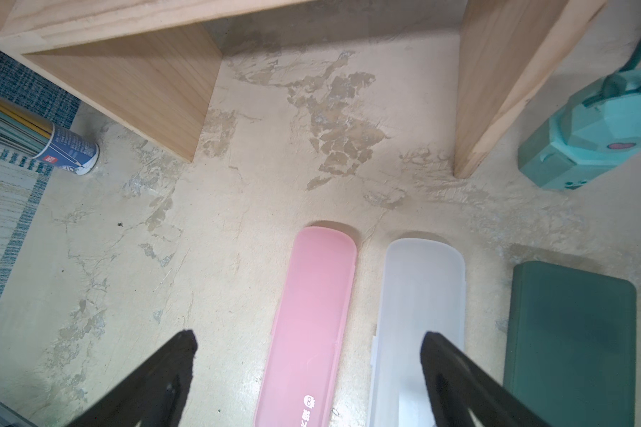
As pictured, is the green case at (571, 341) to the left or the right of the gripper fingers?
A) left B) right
B

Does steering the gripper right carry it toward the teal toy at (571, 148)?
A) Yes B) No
A

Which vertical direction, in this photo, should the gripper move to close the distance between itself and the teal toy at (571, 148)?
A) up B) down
A

